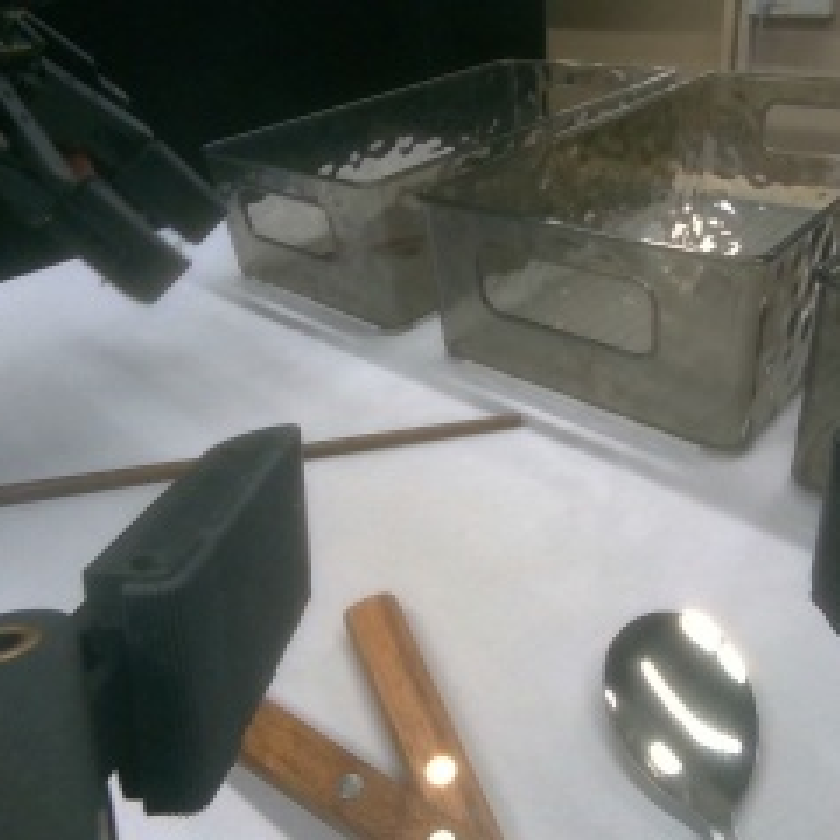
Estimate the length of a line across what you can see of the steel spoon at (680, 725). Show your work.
Actual size ≈ 3.5 cm
Opposite edges: (622, 745), (754, 701)
Apparent size = √((754 - 622)² + (745 - 701)²) = 139 px
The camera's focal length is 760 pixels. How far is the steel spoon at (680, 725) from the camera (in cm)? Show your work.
Distance from the camera = focal length · actual size / apparent size = 760 · 3.5 / 139 = 19.1 cm
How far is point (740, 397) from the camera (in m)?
0.263
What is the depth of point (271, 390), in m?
0.350
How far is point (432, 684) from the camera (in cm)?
19.8
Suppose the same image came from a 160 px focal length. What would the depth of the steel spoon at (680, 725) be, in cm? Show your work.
Distance from the camera = focal length · actual size / apparent size = 160 · 3.5 / 139 = 4.0 cm
